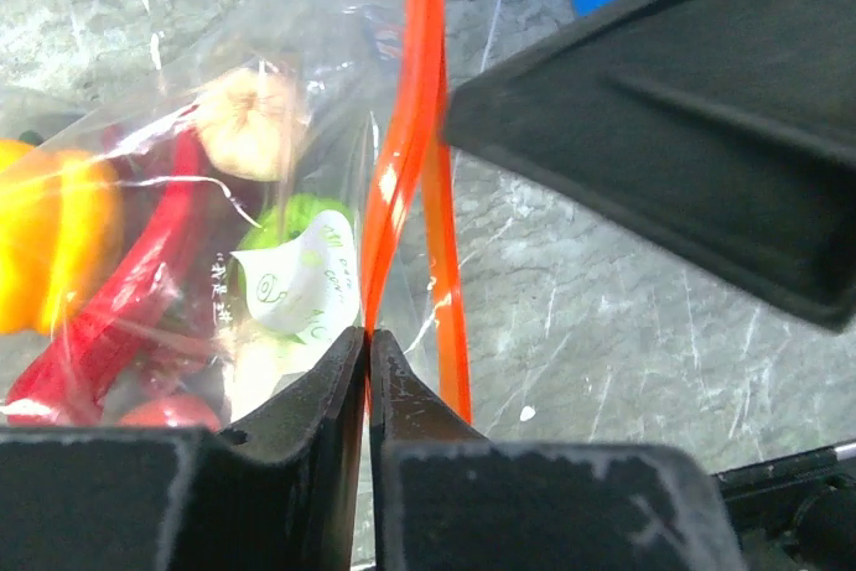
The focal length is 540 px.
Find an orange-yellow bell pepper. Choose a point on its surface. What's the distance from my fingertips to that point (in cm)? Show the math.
Where the fingertips would meet: at (368, 340), depth ≈ 14.9 cm
Orange-yellow bell pepper: at (21, 202), depth ≈ 20.8 cm
Forward = object depth - fingertip depth = 20.8 - 14.9 = 5.9 cm
Right of the fingertips ≈ -13.9 cm
Down from the fingertips ≈ -4.7 cm
Distance = √(forward² + right² + down²) = √(5.9² + (-13.9)² + (-4.7)²) = 15.8 cm
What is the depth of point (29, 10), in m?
0.261
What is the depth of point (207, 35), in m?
0.275
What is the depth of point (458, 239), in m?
0.310
